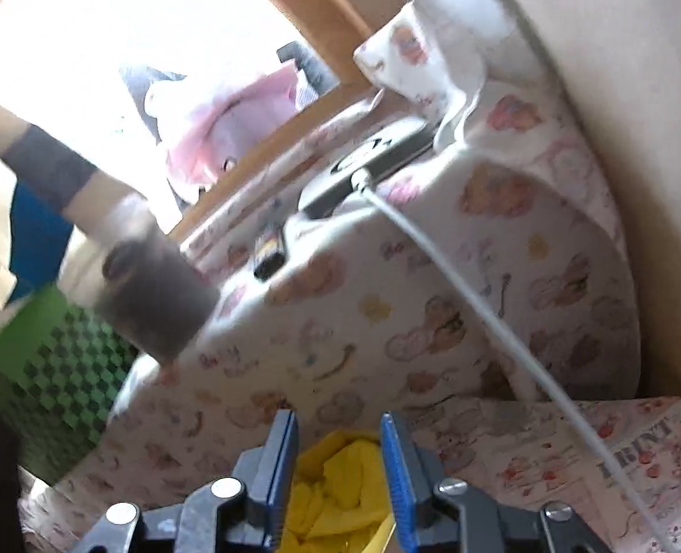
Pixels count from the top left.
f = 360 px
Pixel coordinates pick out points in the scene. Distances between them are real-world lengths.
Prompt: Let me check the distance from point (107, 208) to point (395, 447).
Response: 0.234 m

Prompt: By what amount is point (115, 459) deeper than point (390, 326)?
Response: 0.057 m

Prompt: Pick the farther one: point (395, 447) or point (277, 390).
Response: point (277, 390)

